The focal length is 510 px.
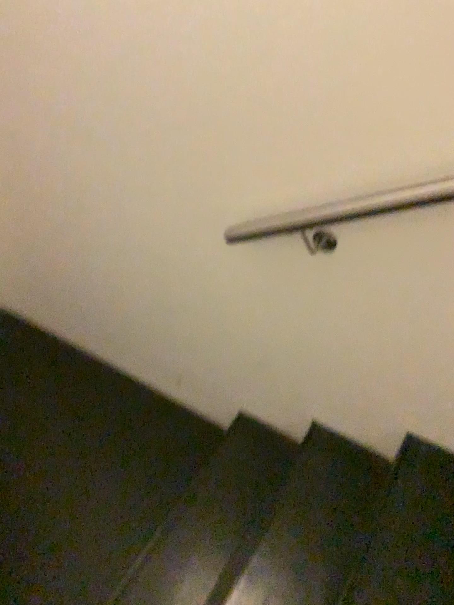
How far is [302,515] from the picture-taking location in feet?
4.79

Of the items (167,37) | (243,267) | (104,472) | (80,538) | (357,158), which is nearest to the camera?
(357,158)

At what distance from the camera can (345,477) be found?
1535 millimetres

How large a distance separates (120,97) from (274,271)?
567 millimetres

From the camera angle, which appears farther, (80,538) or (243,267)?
(80,538)

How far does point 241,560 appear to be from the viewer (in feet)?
4.72

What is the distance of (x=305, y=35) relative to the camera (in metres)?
0.95

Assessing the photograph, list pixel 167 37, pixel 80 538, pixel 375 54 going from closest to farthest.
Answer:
pixel 375 54 → pixel 167 37 → pixel 80 538

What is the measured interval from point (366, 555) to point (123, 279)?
1069 mm

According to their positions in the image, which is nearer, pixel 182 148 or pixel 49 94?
pixel 182 148

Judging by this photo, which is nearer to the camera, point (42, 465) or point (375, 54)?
point (375, 54)

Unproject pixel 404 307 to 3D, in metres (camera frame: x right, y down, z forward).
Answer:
(0.40, 0.03, 1.15)

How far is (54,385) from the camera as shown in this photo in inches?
87.0

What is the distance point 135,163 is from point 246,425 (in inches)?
39.1

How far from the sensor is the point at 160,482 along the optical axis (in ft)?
6.17

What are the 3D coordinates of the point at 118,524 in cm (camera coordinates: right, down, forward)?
(-37, 79, 176)

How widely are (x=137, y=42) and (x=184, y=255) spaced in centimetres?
55

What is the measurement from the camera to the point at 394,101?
2.98 feet

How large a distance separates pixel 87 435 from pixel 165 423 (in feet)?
1.01

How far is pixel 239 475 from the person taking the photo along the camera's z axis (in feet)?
5.65

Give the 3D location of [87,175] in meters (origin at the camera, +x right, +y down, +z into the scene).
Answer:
(-0.40, -0.35, 1.47)

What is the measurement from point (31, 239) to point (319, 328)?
1.12m

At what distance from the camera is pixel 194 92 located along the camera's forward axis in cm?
111
